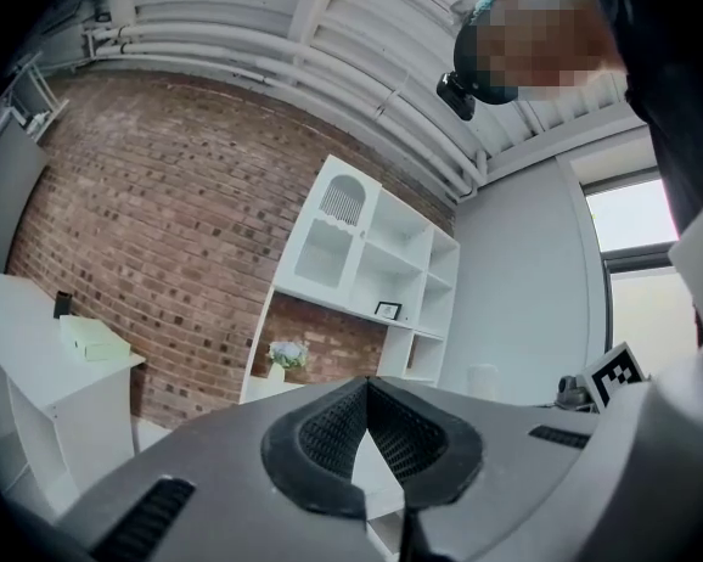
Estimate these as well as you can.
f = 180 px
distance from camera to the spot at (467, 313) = 128.2 cm
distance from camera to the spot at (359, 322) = 111.2 cm
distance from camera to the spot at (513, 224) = 111.8 cm
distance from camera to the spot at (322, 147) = 113.5 cm
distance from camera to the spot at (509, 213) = 117.1 cm
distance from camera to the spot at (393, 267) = 104.3 cm
